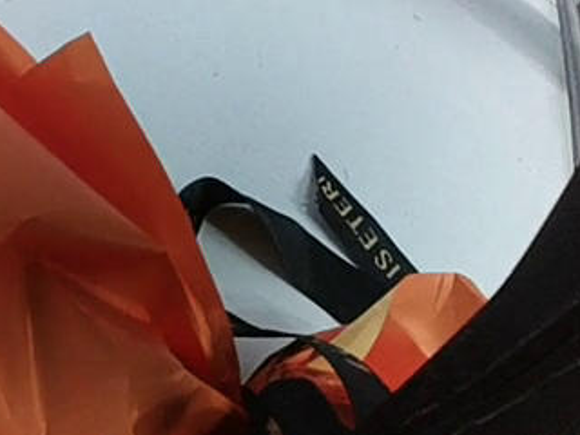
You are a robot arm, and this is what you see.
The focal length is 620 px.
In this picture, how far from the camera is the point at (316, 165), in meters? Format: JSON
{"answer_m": 0.269}
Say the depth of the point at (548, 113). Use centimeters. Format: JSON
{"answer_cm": 38.7}
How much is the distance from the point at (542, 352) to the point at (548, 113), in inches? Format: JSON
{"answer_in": 13.9}
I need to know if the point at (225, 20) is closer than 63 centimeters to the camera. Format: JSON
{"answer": true}
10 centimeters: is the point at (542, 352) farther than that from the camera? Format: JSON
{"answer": false}
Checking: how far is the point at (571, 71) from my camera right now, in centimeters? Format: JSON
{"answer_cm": 42.9}
